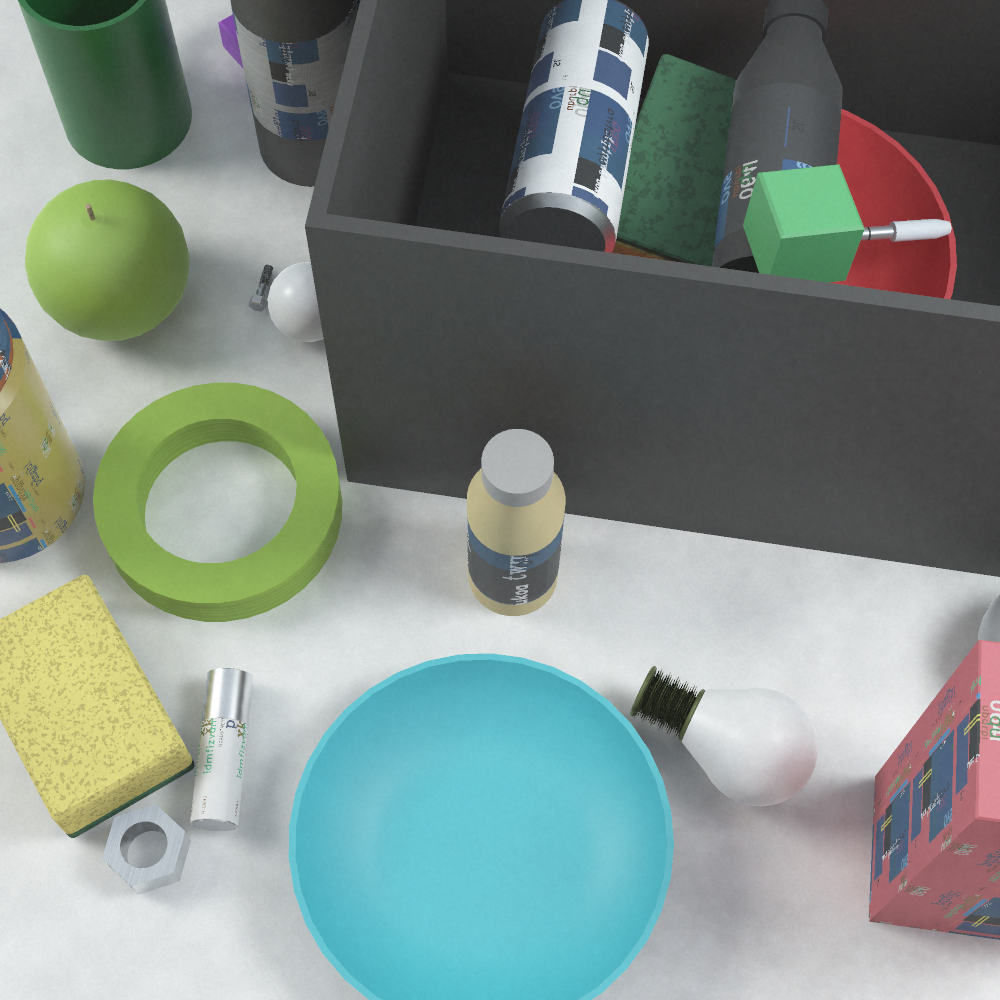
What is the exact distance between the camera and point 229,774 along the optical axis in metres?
0.749

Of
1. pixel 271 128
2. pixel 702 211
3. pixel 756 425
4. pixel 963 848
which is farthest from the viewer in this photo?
pixel 271 128

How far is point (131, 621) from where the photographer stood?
0.799 m

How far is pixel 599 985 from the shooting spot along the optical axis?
27.55 inches

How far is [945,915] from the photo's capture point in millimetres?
712

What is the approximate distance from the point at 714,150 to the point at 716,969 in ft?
1.239

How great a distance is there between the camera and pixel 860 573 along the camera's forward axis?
32.01 inches

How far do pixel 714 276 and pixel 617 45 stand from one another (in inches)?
8.42

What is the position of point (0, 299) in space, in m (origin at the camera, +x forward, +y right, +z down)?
(0.874, -0.258, -0.103)

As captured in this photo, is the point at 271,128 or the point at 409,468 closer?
the point at 409,468

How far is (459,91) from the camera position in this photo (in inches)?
36.57

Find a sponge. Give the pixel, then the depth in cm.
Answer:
[83,709], 74.5 cm

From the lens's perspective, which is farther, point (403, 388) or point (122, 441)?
point (122, 441)

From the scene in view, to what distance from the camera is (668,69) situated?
2.680 feet

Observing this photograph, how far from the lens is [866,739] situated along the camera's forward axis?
778 millimetres

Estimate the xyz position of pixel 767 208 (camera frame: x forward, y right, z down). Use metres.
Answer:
(0.692, 0.109, -0.119)

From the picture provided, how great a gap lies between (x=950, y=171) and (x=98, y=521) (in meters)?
0.483
